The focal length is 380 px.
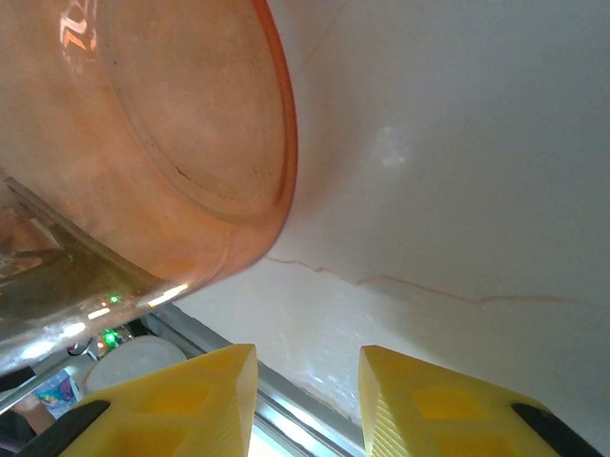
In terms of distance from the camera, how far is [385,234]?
84 millimetres

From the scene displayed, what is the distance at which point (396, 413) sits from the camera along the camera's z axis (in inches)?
2.41

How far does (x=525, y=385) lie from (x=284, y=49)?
87 mm

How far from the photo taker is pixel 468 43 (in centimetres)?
5.5

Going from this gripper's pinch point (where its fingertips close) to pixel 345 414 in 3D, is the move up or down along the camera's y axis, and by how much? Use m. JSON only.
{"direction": "down", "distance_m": 0.038}

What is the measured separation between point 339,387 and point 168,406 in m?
0.08

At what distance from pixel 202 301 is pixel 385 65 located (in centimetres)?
14.5

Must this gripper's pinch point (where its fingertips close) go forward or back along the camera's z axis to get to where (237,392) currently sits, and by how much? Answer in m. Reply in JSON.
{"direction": "back", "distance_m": 0.024}

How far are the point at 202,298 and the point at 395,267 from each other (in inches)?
4.57

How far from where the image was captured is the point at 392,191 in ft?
0.25

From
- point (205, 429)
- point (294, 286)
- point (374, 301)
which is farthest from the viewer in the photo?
point (294, 286)

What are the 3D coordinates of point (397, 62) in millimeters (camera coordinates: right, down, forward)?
(16, -28, 63)

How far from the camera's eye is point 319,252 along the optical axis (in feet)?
0.34

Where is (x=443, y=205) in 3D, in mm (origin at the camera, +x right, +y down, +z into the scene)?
(27, -4, 71)

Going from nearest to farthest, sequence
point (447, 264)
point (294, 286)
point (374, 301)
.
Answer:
point (447, 264) → point (374, 301) → point (294, 286)

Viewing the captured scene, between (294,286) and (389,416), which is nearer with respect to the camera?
(389,416)

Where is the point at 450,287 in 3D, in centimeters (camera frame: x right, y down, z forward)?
(3.1, 1.2, 7.9)

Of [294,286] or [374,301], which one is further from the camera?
[294,286]

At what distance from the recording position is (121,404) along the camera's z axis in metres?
0.06

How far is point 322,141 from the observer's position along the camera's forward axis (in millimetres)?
82

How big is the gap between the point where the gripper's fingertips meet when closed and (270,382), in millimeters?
87

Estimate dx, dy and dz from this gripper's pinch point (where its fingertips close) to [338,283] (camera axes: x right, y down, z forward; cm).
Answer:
(0.9, -1.8, 1.0)

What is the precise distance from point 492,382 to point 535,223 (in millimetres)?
43

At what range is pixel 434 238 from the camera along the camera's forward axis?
0.08m

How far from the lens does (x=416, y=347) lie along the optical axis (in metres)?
0.10

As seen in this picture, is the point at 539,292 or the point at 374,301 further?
the point at 374,301

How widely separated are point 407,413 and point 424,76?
0.06 m
